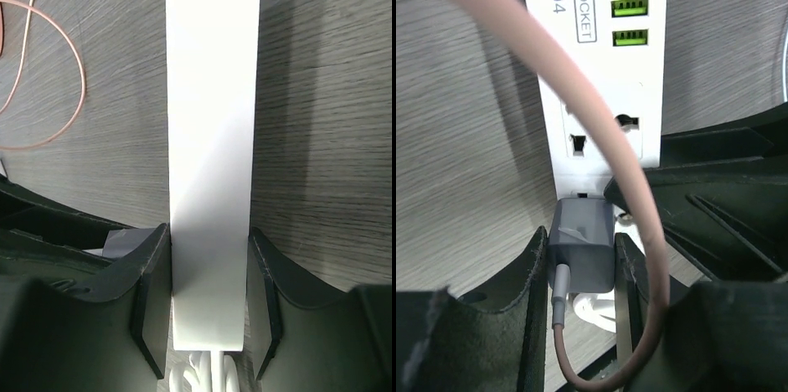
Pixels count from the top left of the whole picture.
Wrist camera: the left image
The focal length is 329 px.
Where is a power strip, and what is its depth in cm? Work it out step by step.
Location: (209, 161)
Edges: (169, 175), (251, 175)
Apparent size = 251 - 169 = 82 px
Physical size: about 3.0 cm
Depth = focal length * physical size / apparent size = 329 * 3.0 / 82 = 12.0 cm
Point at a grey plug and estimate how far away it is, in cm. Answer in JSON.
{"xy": [122, 241], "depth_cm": 15.6}
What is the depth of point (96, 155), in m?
0.289
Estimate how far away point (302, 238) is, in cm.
15.1
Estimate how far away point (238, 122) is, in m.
0.116
